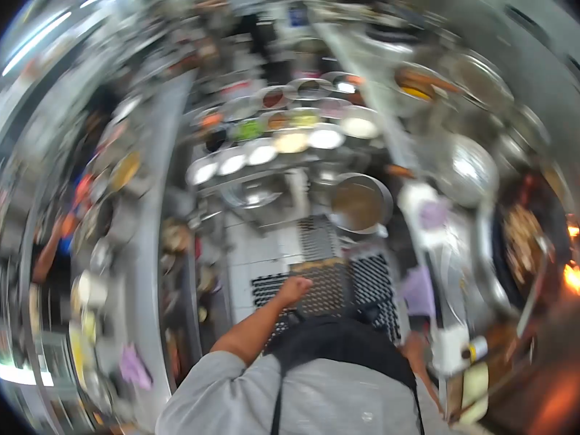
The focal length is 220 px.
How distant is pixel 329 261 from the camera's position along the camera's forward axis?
1350 millimetres

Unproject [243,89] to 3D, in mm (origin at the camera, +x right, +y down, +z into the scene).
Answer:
(-463, -1222, 1854)

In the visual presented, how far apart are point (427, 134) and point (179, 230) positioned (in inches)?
44.62

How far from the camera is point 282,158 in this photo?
802mm

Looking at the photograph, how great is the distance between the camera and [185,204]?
40.86 inches

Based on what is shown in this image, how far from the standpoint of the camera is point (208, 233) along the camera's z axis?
129.1cm

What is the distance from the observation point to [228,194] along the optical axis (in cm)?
116.6

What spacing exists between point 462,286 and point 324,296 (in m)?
0.903

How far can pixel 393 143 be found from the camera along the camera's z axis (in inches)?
28.23

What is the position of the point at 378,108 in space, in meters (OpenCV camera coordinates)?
(0.341, -0.427, 0.746)

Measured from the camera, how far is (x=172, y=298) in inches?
35.99

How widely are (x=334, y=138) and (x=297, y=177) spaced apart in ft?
1.326

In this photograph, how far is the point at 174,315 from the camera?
929 millimetres

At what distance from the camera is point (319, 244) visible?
139.4cm

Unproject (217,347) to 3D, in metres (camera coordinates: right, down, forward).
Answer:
(-0.157, 0.276, 0.398)
